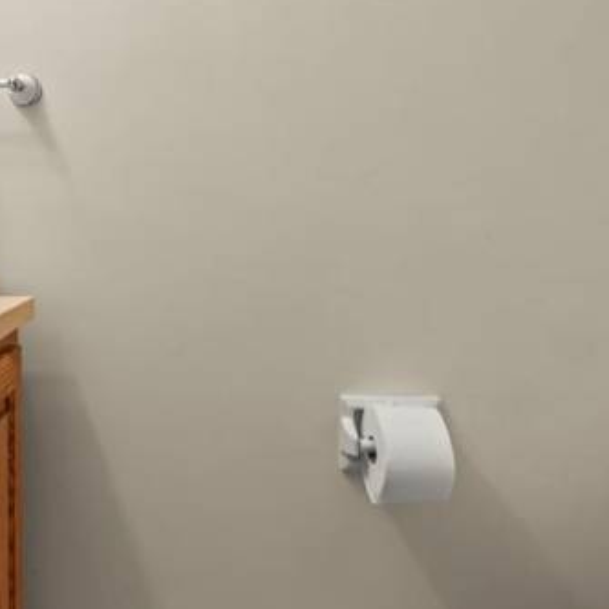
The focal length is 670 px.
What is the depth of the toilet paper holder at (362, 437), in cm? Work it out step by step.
Edge pixels: (338, 410), (440, 410)
Physical size ≈ 17.7 cm
Apparent size = 440 - 338 = 102 px
Depth = focal length * physical size / apparent size = 670 * 17.7 / 102 = 116.3 cm
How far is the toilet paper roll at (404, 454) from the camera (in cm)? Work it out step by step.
Edge pixels: (406, 403), (406, 504)
Physical size ≈ 15.5 cm
Apparent size = 504 - 403 = 101 px
Depth = focal length * physical size / apparent size = 670 * 15.5 / 101 = 102.8 cm
